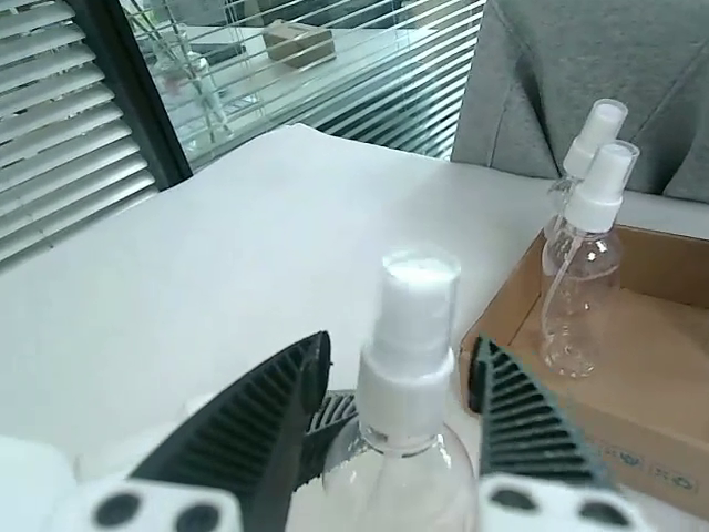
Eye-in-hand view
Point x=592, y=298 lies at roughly 31.1 cm from the camera.
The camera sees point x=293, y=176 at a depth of 60.5 cm.
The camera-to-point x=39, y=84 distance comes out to 54.9 cm.
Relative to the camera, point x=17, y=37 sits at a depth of 51.7 cm.
